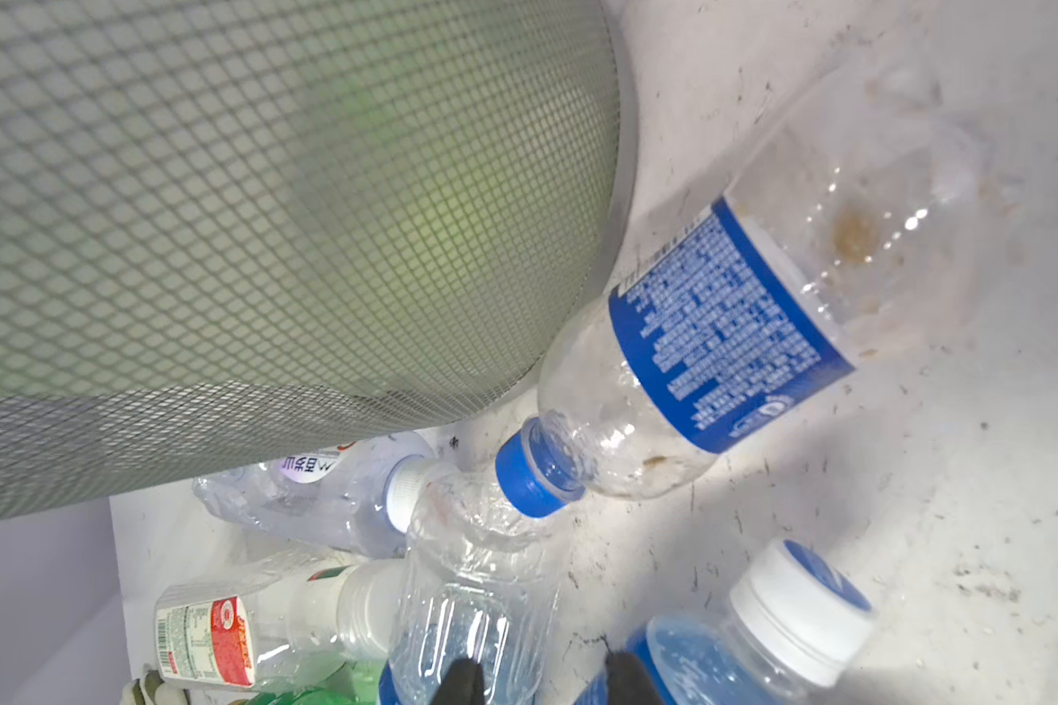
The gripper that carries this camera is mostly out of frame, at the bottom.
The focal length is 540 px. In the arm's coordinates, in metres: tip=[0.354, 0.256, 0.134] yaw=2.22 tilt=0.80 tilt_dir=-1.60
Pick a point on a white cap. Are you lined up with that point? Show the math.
White cap: pixel (804, 610)
Going straight down, the gripper lands at: (739, 531)
Error right in the image ≈ 0.030 m
Error up in the image ≈ -0.004 m
Image right, in the arm's axes = (cos(yaw), sin(yaw)) = (cos(2.22), sin(2.22)) = (-0.605, 0.797)
Image up, in the arm's axes = (-sin(yaw), cos(yaw)) = (-0.797, -0.605)
Move = error right × image right + error up × image up = 0.030 × (-0.605, 0.797) + (-0.004) × (-0.797, -0.605) = (-0.015, 0.026) m
New position = tip + move = (0.354, 0.256) + (-0.015, 0.026) = (0.339, 0.282) m
Distance to move = √((-0.015)² + 0.026²) = 0.030 m
Lined up (within 0.02 m)? 0.030 ≥ 0.02, so no
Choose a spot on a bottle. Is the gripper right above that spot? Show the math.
Bottle: pixel (746, 663)
Going straight down, the gripper lands at: (739, 531)
Error right in the image ≈ 0.016 m
Error up in the image ≈ -0.020 m
Image right, in the arm's axes = (cos(yaw), sin(yaw)) = (cos(2.22), sin(2.22)) = (-0.605, 0.797)
Image up, in the arm's axes = (-sin(yaw), cos(yaw)) = (-0.797, -0.605)
Move = error right × image right + error up × image up = 0.016 × (-0.605, 0.797) + (-0.020) × (-0.797, -0.605) = (0.006, 0.025) m
New position = tip + move = (0.354, 0.256) + (0.006, 0.025) = (0.360, 0.281) m
Distance to move = √(0.006² + 0.025²) = 0.026 m
Lined up (within 0.02 m)? 0.026 ≥ 0.02, so no
